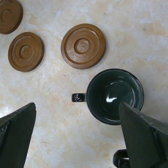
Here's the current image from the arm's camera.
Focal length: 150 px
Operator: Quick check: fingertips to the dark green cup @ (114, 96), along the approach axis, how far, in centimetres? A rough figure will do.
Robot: About 10 cm along the axis.
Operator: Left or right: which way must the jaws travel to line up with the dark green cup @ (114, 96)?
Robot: Hmm, right.
